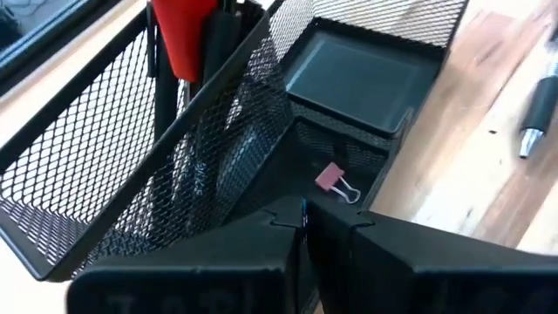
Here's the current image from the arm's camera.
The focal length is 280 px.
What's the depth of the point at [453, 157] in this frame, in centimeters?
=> 16.6 centimeters
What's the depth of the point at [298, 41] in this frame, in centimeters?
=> 22.3 centimeters
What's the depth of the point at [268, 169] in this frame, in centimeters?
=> 17.7 centimeters
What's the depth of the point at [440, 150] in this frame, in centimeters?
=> 17.0 centimeters
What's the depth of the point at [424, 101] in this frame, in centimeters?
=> 18.0 centimeters
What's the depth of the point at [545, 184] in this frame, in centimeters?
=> 15.1 centimeters
